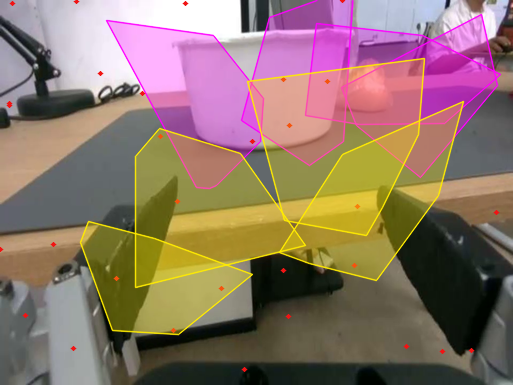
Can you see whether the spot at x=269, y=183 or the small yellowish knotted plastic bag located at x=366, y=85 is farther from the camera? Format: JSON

{"value": "small yellowish knotted plastic bag located at x=366, y=85"}

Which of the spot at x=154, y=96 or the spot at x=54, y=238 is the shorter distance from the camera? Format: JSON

{"value": "spot at x=54, y=238"}

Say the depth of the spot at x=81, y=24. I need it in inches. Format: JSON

{"value_in": 27}

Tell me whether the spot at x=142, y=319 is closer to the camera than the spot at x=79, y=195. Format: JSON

{"value": false}

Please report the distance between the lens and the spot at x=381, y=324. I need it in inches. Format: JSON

{"value_in": 44}

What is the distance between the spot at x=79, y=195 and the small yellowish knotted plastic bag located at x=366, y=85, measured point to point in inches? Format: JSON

{"value_in": 17}

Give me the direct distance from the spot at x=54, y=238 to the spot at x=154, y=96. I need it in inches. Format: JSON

{"value_in": 22}

